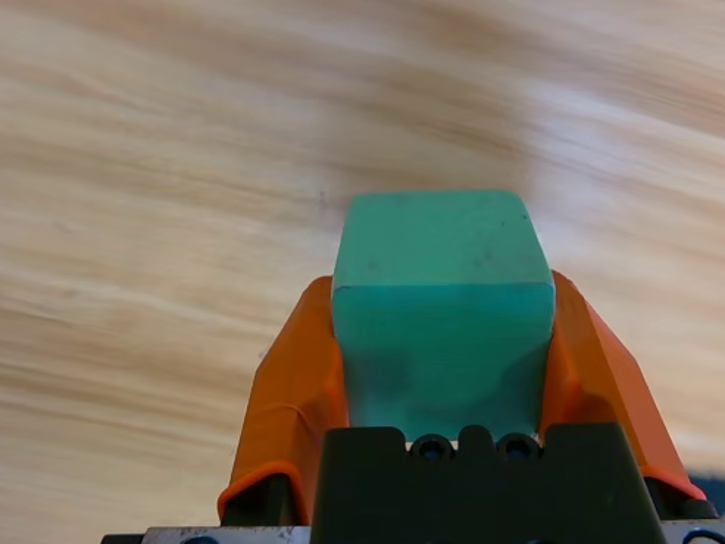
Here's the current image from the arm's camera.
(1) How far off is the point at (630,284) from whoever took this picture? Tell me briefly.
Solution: Roughly 17.2 centimeters from the viewpoint.
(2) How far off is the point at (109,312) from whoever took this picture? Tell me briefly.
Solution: Roughly 19.5 centimeters from the viewpoint.
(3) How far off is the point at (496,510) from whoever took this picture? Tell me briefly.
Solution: Roughly 6.6 centimeters from the viewpoint.
